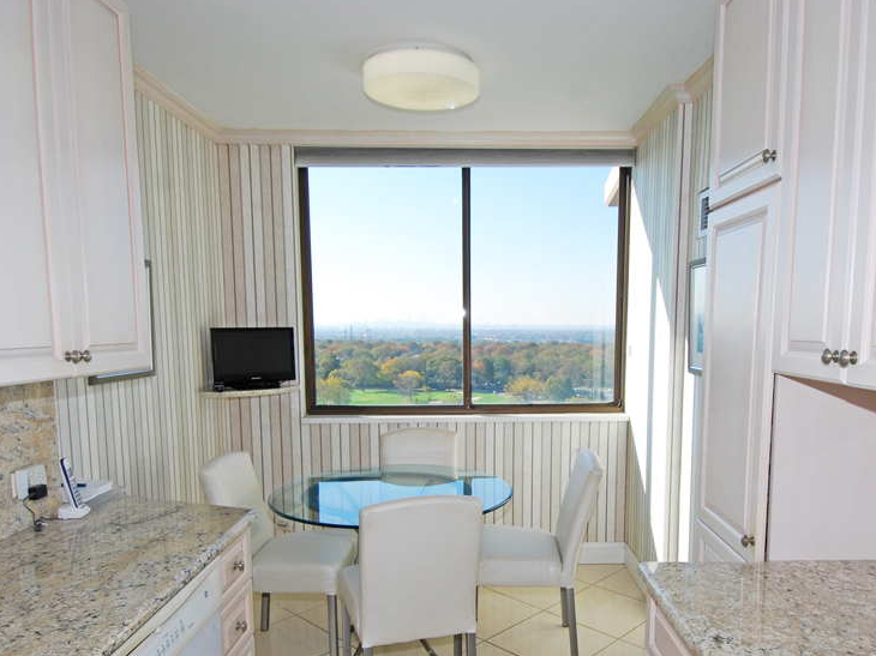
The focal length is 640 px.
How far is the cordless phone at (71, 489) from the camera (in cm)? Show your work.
Edge pixels: (67, 458), (65, 519)
Physical size parallel to the image plane ≈ 19.2 cm
Apparent size = √((67 − 65)² + (519 − 458)²) = 61 px
Distance from the camera = focal length × physical size ÷ apparent size = 640 × 19.2 ÷ 61 = 201.4 cm
